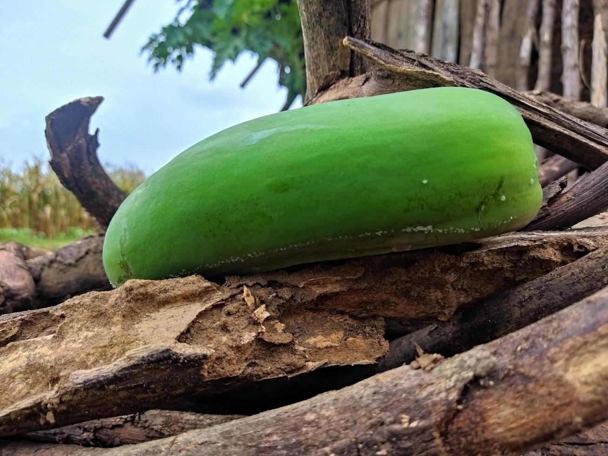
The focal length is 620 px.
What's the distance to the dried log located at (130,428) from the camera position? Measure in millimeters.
431mm

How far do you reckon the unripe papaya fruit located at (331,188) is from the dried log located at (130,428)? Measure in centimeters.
22.0cm

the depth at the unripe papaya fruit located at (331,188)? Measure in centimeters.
37.5cm

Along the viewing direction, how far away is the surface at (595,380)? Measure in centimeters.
29.4cm

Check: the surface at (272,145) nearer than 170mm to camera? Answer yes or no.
no

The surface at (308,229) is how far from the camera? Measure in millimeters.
378mm

